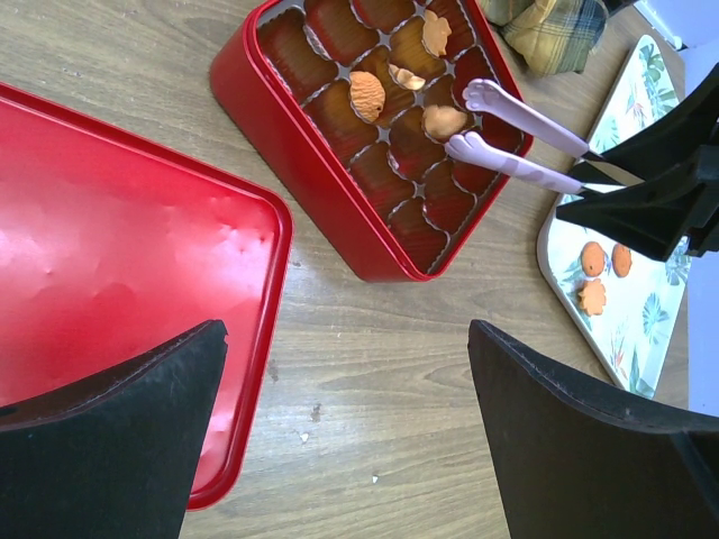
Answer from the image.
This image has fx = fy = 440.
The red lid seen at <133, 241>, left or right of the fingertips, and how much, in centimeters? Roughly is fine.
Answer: left: 12 cm
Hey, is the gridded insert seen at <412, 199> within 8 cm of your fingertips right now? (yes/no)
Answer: no
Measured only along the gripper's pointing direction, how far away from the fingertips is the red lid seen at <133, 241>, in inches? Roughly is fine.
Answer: 3 in
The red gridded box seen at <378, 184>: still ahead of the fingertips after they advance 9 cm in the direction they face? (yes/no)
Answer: yes
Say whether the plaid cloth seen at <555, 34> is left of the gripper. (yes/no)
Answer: no
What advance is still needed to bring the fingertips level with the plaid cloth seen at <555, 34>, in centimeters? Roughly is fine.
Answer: 35 cm
